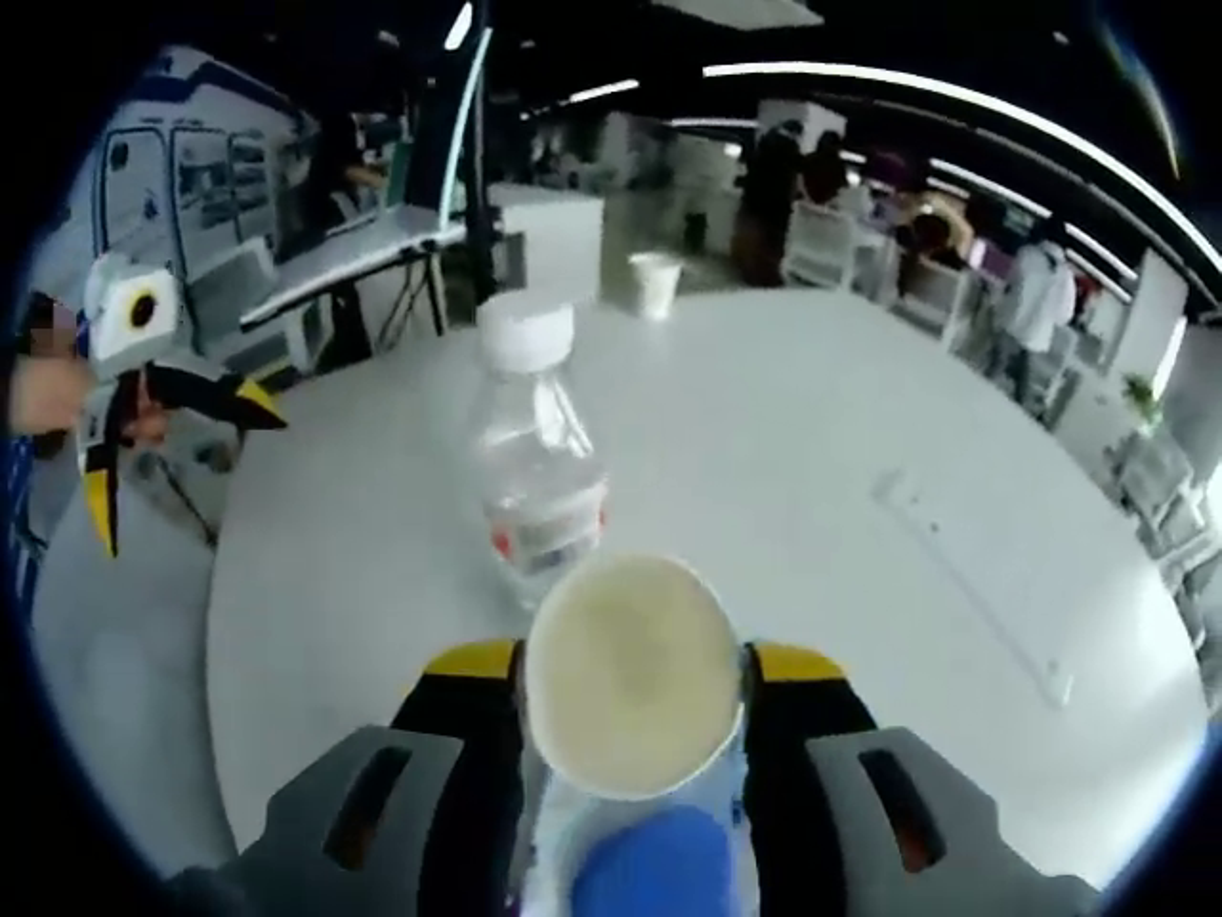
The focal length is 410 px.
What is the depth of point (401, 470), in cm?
30.0
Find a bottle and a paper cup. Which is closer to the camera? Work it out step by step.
Bottle: at (533, 465), depth ≈ 13.8 cm
Paper cup: at (632, 673), depth ≈ 9.7 cm
Compare the depths: 9.7 < 13.8
Answer: paper cup
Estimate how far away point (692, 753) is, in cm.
8.7
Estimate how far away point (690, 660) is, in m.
0.101
